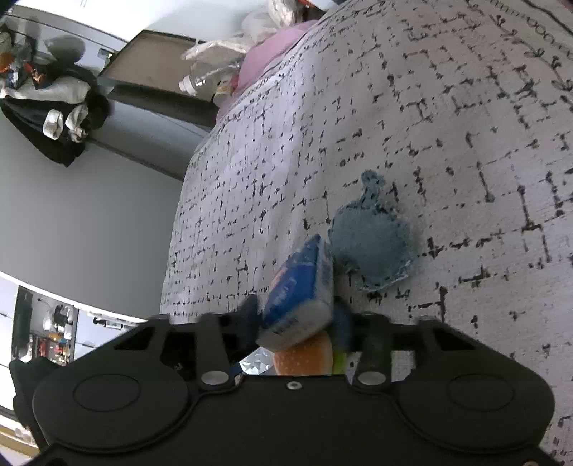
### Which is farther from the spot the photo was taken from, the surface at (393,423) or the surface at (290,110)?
the surface at (290,110)

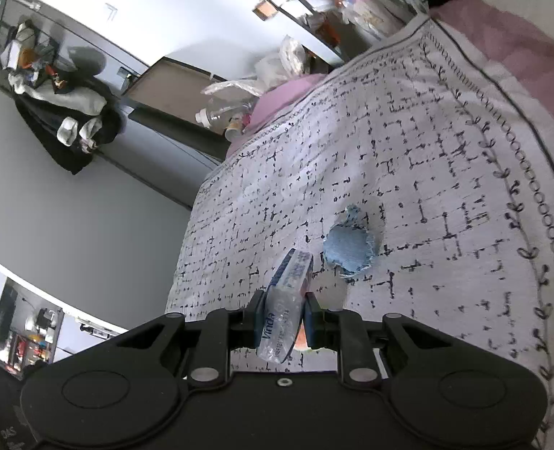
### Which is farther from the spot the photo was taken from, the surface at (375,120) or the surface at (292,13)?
the surface at (292,13)

